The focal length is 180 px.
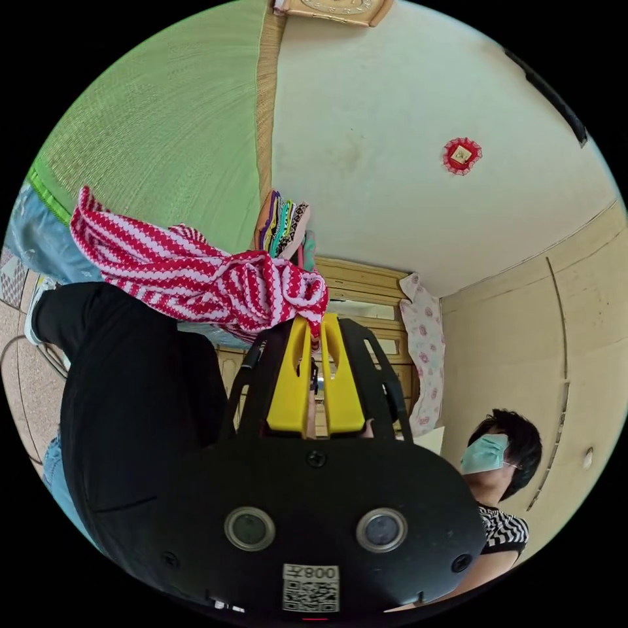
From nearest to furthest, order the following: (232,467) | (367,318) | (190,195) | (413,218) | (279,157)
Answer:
(232,467)
(190,195)
(279,157)
(413,218)
(367,318)

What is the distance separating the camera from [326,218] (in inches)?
61.23

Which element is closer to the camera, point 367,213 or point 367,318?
point 367,213

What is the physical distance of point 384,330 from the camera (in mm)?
2059

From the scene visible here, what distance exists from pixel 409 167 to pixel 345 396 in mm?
1556

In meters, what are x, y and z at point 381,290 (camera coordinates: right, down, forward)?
(0.782, -0.371, 2.159)

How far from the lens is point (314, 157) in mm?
967

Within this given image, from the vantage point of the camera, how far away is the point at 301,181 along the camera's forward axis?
3.828 ft

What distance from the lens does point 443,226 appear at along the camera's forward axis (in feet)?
4.740

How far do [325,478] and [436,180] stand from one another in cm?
172.4

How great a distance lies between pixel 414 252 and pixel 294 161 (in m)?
1.623

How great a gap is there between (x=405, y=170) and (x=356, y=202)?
48.9 cm

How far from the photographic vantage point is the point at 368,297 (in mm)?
2105

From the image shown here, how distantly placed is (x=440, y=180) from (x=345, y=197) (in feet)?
2.593

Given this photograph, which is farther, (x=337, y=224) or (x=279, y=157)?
(x=337, y=224)

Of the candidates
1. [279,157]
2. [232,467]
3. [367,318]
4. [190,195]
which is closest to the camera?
[232,467]

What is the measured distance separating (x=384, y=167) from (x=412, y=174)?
0.230 m

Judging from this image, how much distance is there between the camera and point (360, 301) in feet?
6.827

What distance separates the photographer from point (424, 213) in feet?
4.431

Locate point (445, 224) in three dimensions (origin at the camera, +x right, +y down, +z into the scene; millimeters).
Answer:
(1276, -952, 1425)

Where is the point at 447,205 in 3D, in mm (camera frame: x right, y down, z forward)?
(1152, -1014, 1197)

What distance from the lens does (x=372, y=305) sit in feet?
6.949

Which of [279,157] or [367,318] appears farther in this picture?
[367,318]
